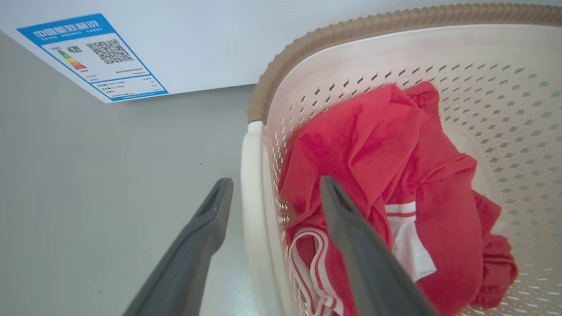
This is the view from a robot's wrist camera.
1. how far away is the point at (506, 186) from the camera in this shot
22.3 cm.
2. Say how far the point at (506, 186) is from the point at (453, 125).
8.3 cm.
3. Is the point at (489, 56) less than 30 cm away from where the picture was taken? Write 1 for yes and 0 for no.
1
